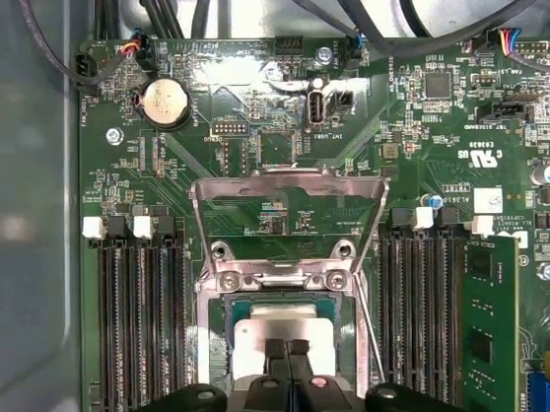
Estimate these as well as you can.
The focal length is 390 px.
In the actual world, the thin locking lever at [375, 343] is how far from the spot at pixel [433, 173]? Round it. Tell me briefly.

My estimate is 8 cm.

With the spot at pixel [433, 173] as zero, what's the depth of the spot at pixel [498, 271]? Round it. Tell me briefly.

Depth difference is -3 cm.

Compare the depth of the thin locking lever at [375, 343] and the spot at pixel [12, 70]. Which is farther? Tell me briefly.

I'd go with the thin locking lever at [375, 343].

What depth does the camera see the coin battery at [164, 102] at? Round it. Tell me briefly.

About 17 cm.

